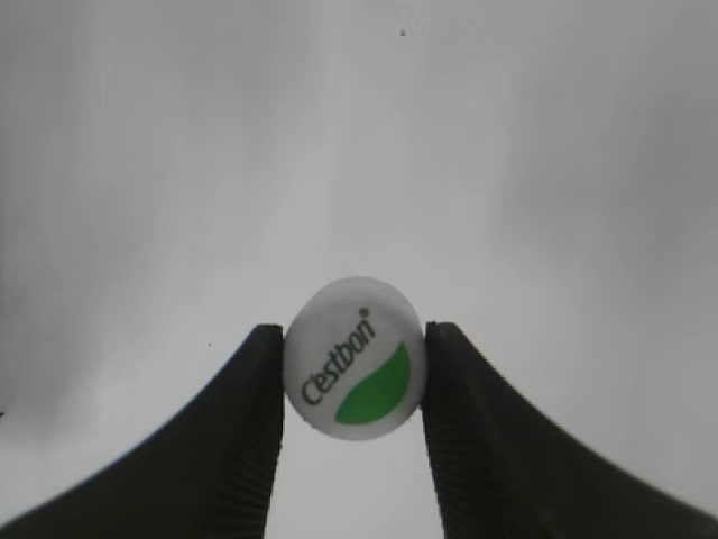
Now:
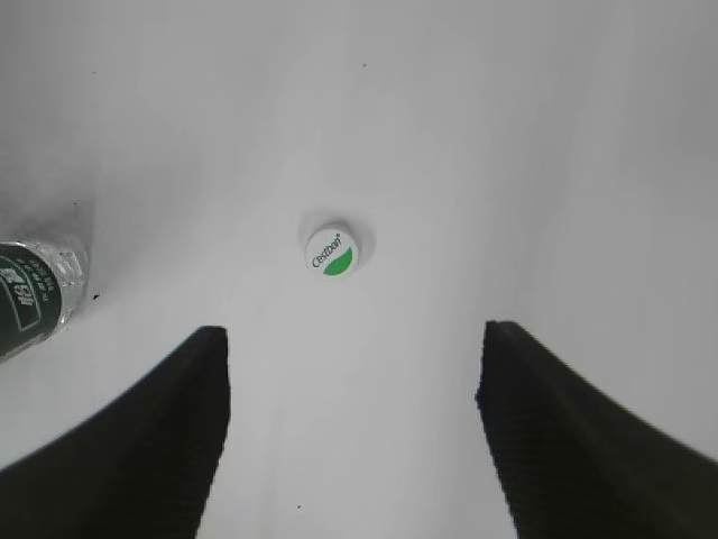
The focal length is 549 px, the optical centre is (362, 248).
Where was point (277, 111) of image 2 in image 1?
[257, 113]
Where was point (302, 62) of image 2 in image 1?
[293, 27]
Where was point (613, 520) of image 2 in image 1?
on the gripper
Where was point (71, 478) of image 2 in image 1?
on the gripper
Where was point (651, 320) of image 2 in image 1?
out of view
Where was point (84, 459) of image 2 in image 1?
on the gripper
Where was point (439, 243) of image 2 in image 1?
[539, 317]
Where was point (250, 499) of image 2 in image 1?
out of view
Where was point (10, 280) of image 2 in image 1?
out of view
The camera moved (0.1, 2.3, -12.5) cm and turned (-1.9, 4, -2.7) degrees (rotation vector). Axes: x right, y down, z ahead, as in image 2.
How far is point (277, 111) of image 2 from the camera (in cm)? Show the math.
Same point in image 1: (257, 113)
Lens distortion: small
Without the rotation = (257, 113) rotated by (1.9, -4, 2.7) degrees = (223, 85)
Parallax in x = 223 - 277 = -54 px
Pixels from centre = 223 - 362 = -139 px
Depth = (focal length * move right - pixels from centre * move ahead) / parallax = (549 * 0.1 - (-139) * (-12.5)) / (-54) = (54.9 - 1737.5) / (-54) = -1682.6 / (-54) = 31.2 cm
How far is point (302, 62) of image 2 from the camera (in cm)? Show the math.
Same point in image 1: (293, 27)
Lens distortion: small
Without the rotation = (293, 27) rotated by (1.9, -4, 2.7) degrees = (264, -1)
Parallax in y = -1 - 62 = -63 px
Pixels from centre = -1 - 248 = -249 px
Depth = (focal length * move down - pixels from centre * move ahead) / parallax = (549 * 2.3 - (-249) * (-12.5)) / (-63) = (1262.7 - 3112.5) / (-63) = -1849.8 / (-63) = 29.4 cm
